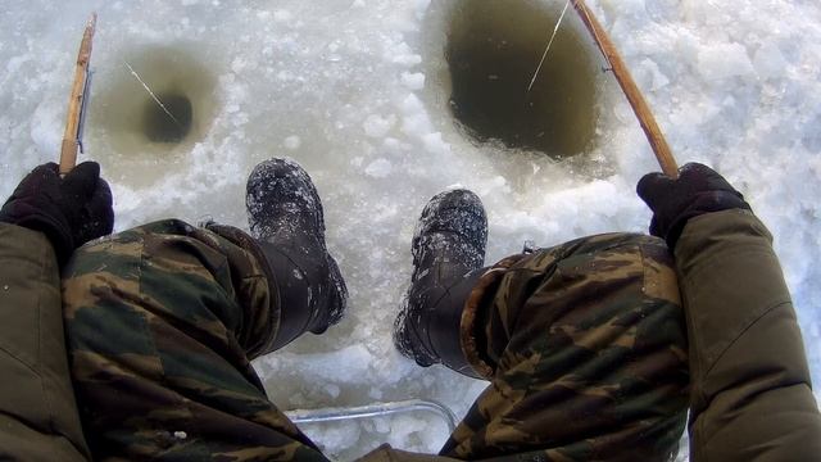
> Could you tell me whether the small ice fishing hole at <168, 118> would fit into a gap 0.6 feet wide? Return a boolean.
True
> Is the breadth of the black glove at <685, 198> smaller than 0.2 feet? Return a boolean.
False
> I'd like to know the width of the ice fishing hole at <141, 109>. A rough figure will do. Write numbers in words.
One foot
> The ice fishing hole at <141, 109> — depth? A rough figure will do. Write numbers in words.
Five feet
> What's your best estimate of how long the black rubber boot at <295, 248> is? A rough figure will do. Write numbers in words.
One foot
